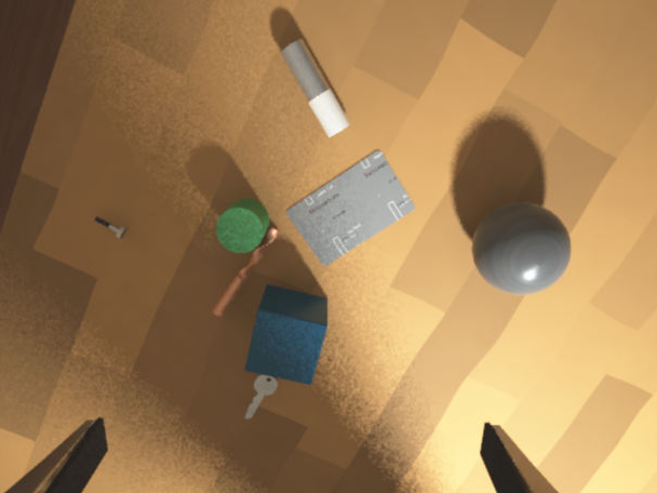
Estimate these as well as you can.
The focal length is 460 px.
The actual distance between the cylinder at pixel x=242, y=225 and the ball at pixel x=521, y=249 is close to 18.9 centimetres.
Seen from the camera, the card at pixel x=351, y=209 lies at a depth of 35.8 centimetres.
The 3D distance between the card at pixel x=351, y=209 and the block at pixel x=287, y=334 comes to 10.6 centimetres.
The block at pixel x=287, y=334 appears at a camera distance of 33.2 centimetres.
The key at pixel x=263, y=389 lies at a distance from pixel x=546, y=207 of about 27.6 centimetres.
